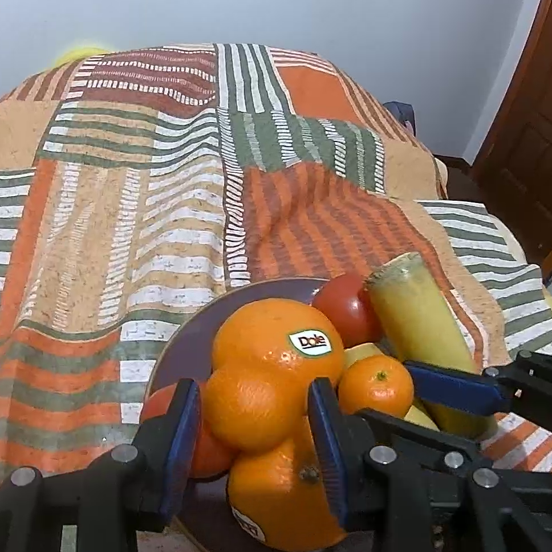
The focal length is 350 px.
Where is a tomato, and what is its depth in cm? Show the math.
Position in the image: (343, 300)
Edge pixels: (333, 278), (356, 344)
Apparent size = √((356 - 333)² + (344 - 278)²) = 70 px
Physical size ≈ 4.1 cm
Depth = focal length · physical size / apparent size = 350 · 4.1 / 70 = 20.5 cm
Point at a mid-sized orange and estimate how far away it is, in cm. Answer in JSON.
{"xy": [378, 382], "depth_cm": 13.8}
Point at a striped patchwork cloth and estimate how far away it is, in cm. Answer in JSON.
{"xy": [125, 189], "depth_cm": 29.4}
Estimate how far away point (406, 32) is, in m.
1.088
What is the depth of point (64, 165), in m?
0.283
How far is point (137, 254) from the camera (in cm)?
24.2
